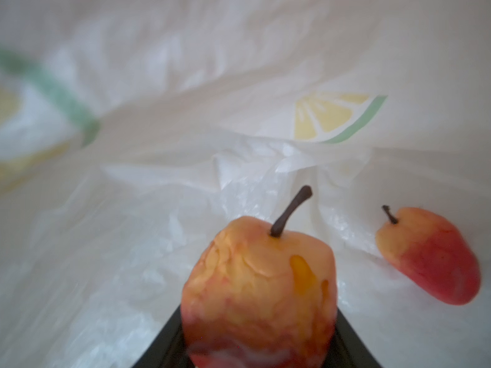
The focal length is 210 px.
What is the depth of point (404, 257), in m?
0.16
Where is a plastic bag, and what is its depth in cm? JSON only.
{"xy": [410, 79], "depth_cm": 23.5}
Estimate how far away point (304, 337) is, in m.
0.06
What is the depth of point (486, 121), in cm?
19.3
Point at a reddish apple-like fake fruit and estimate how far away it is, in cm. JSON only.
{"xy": [258, 300], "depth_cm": 6.0}
